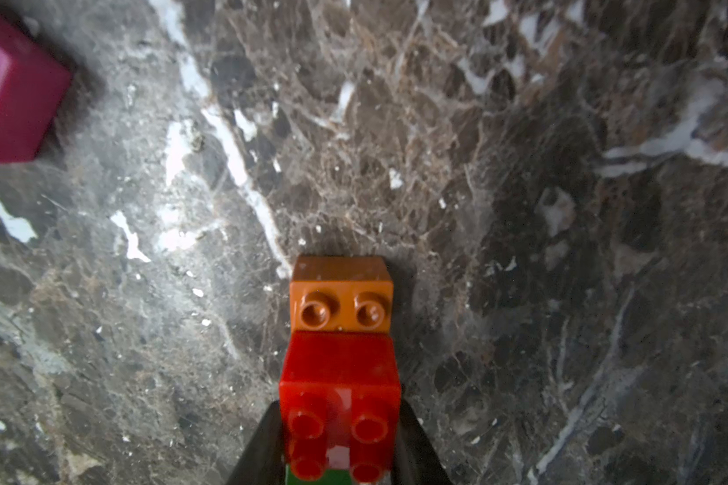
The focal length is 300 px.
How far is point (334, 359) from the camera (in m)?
0.084
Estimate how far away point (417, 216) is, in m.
0.104
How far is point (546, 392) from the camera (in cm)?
12.9
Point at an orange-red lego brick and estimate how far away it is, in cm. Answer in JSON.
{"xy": [341, 289], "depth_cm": 9.0}
